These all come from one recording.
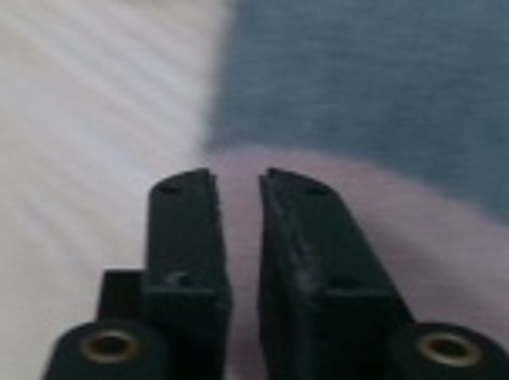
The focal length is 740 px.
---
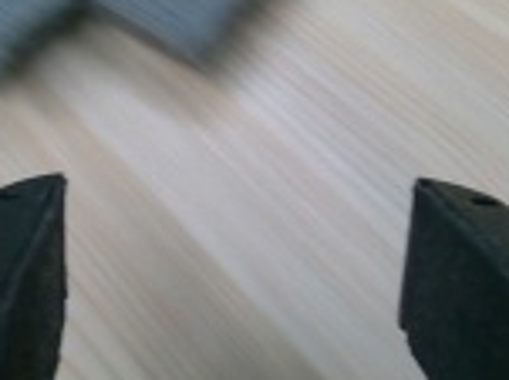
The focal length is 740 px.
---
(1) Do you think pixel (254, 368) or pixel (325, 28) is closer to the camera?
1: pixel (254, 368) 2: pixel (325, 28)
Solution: 1
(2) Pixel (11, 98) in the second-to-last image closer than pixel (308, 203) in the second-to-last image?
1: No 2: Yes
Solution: 1
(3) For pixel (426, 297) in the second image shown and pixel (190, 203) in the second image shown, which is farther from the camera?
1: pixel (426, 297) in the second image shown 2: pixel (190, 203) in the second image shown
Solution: 2
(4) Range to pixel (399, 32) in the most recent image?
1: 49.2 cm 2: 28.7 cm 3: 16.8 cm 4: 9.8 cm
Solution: 3
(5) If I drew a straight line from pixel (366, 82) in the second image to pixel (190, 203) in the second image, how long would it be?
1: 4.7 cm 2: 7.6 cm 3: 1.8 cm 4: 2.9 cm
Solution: 1
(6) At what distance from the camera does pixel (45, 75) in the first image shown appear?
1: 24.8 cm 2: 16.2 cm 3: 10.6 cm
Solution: 2
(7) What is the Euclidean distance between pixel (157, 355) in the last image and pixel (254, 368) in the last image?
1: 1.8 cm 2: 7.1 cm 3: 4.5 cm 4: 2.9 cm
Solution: 1
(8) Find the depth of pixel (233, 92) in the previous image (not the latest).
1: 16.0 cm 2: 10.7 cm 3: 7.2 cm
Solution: 1
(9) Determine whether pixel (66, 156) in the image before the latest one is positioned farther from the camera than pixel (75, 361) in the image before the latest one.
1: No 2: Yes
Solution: 2
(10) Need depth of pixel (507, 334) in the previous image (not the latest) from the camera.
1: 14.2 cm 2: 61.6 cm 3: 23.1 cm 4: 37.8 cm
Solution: 1
